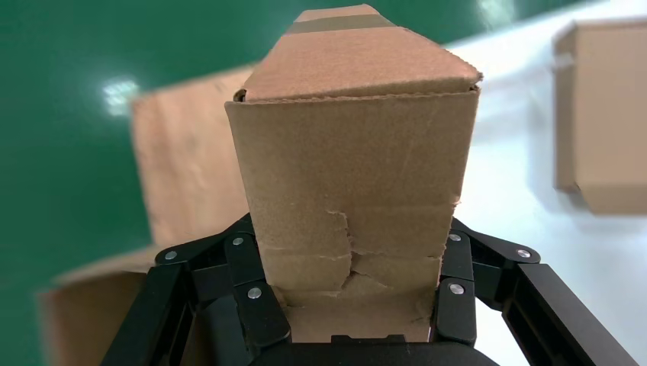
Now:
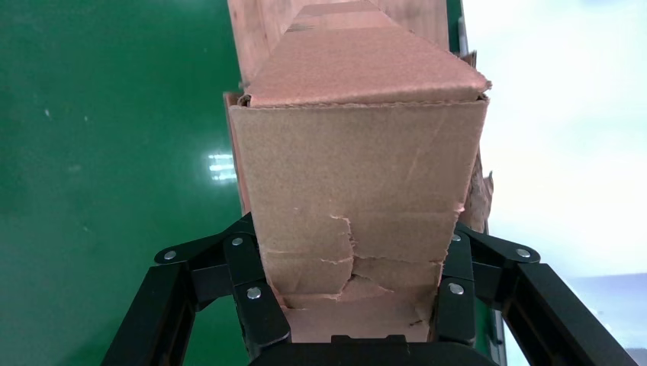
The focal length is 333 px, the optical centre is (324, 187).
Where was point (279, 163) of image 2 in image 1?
moved
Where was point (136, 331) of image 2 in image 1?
on the gripper
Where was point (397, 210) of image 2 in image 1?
moved
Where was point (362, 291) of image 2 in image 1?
moved
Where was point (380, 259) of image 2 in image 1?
moved
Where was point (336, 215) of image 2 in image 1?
moved
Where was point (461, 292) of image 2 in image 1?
on the gripper
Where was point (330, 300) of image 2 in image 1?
moved
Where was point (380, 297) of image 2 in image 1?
moved
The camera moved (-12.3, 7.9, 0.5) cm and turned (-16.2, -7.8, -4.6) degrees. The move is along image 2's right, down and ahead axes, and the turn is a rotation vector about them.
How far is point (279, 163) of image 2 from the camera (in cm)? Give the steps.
Same point in image 1: it moved, so can't triangulate
Estimated depth ~ 7.7 cm
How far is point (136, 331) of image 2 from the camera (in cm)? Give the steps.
Same point in image 1: it moves with the camera, so can't triangulate
Estimated depth ~ 8.2 cm
